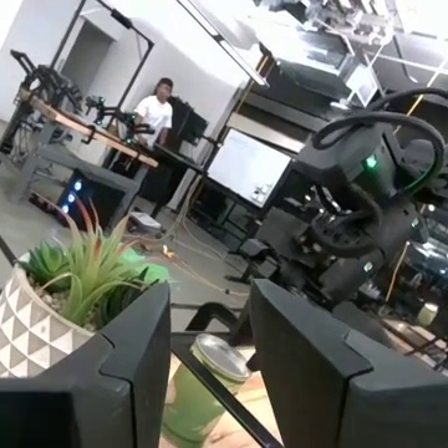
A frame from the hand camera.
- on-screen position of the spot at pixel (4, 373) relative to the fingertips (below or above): below
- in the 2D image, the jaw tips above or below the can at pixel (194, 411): above
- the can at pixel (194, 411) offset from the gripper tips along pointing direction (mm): 223
